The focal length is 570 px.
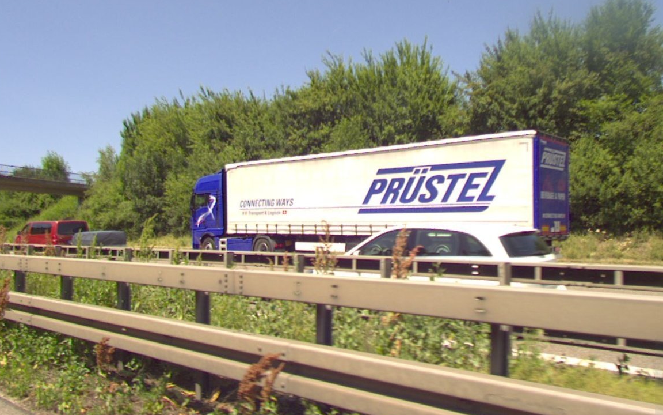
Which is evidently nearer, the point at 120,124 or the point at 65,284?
the point at 65,284

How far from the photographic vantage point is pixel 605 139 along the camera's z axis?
14887 millimetres

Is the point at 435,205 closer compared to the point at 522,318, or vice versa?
the point at 522,318

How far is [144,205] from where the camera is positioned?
150 ft

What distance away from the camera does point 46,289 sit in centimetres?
989

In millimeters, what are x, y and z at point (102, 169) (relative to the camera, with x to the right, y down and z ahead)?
(-22596, -3675, 56833)

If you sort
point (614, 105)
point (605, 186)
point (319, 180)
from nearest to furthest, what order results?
point (605, 186), point (319, 180), point (614, 105)

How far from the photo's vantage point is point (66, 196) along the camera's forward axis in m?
61.2

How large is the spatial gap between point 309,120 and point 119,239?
1727cm

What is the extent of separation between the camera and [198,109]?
43874 mm

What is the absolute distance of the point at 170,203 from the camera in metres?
45.0

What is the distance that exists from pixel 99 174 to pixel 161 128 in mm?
11408

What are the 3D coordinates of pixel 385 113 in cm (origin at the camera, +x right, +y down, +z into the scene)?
(314, -532, 3374)

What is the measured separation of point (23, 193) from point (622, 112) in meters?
54.1

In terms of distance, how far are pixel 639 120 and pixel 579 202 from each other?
13.2m

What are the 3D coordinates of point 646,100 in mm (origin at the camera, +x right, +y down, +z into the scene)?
(14069, -4649, 25775)

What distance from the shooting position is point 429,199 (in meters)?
18.1

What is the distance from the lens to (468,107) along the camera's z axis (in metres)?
32.2

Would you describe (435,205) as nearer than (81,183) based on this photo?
Yes

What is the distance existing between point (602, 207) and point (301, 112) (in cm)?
2622

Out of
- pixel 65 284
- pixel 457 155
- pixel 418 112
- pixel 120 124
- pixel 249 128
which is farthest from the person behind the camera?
pixel 120 124

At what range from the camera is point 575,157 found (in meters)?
15.2

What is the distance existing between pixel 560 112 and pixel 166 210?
2998cm
